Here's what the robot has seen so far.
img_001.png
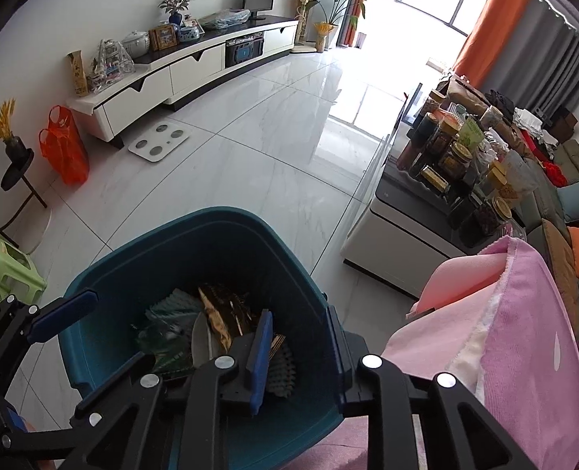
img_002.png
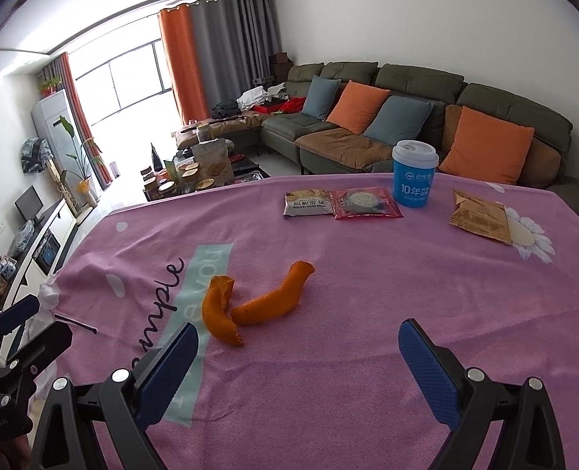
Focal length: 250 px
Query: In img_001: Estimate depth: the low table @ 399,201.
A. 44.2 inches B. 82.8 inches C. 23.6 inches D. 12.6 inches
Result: C.
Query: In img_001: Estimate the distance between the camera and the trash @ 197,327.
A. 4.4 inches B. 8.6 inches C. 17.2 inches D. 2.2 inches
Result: B.
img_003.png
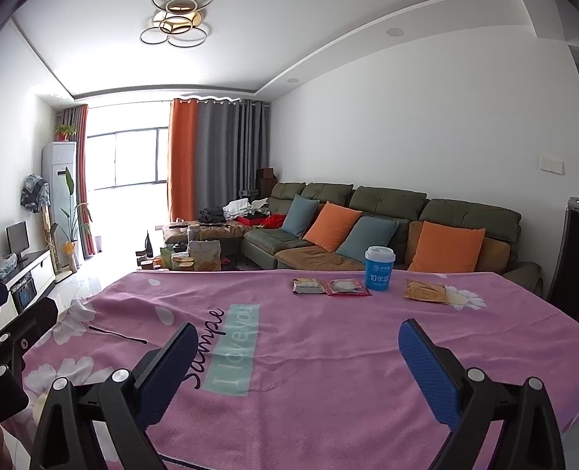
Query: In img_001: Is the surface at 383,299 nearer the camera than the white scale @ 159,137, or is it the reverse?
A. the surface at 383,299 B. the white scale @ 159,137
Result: A.
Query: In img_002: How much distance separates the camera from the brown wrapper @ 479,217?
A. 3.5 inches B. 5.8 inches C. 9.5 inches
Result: C.
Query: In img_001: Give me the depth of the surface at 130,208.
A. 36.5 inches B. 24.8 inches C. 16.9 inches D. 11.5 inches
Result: A.
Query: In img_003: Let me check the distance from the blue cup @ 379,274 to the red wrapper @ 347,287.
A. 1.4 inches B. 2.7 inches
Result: B.
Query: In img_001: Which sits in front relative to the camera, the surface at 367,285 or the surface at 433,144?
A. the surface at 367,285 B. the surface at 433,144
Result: B.
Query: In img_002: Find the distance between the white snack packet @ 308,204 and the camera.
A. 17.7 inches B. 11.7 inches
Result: B.
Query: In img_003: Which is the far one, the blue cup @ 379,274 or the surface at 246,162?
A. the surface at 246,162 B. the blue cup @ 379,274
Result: A.
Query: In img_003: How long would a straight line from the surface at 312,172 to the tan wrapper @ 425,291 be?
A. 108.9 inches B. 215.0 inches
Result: A.
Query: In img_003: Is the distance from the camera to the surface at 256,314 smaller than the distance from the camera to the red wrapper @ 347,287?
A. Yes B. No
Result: A.
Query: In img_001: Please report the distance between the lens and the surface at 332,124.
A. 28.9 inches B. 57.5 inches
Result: B.
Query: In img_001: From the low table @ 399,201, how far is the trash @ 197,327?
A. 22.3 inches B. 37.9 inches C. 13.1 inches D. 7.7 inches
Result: A.
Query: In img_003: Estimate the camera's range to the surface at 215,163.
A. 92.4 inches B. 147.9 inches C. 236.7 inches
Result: B.
